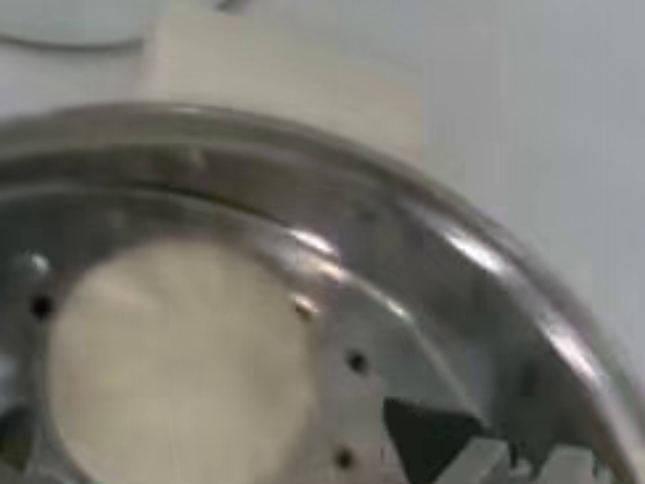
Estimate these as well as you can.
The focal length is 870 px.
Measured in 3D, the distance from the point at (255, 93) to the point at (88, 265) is 66 mm.
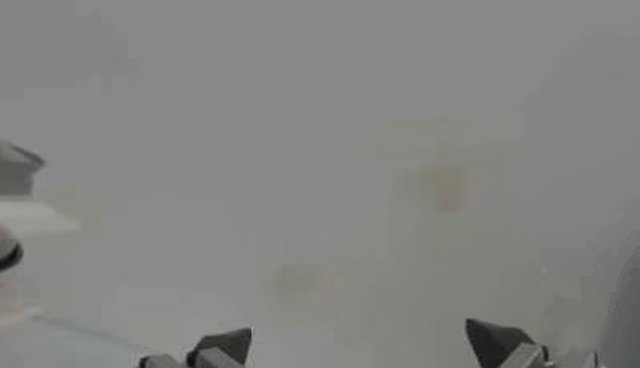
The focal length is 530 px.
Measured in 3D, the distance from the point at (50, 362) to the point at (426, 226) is 480 mm.
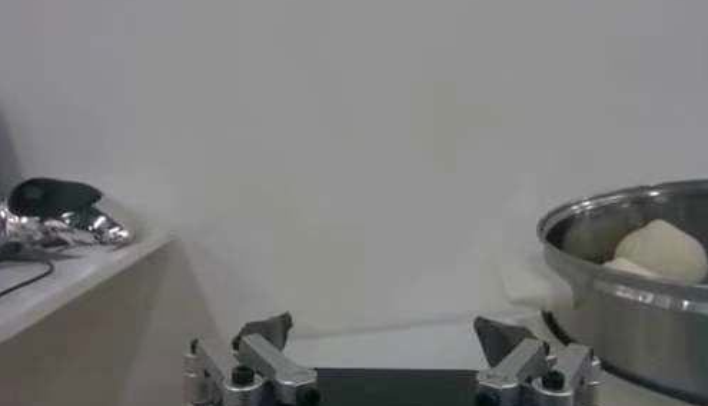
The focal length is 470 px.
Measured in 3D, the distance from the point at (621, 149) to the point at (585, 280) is 431 mm.
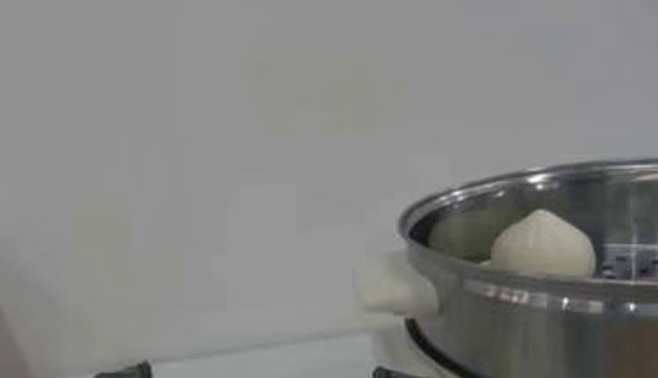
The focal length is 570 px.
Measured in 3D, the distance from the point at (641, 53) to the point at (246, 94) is 455 mm.
